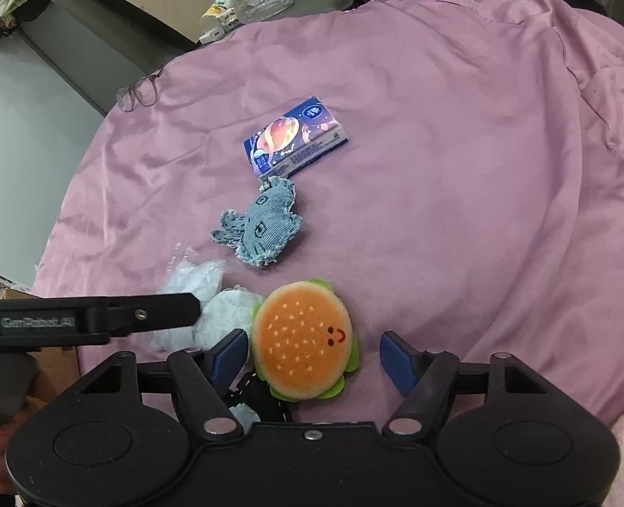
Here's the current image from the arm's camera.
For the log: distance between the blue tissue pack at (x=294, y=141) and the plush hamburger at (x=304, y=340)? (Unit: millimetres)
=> around 145 millimetres
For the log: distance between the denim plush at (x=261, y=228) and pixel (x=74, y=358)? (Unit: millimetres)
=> around 278 millimetres
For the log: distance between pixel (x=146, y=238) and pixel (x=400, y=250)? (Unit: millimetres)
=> around 239 millimetres
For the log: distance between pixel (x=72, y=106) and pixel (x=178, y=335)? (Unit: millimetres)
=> around 1626 millimetres
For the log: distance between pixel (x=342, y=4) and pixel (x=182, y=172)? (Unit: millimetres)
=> around 395 millimetres
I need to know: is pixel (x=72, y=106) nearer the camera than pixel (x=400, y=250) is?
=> no
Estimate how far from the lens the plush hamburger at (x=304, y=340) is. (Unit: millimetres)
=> around 141 millimetres
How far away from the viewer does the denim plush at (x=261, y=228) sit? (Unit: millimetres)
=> around 197 millimetres
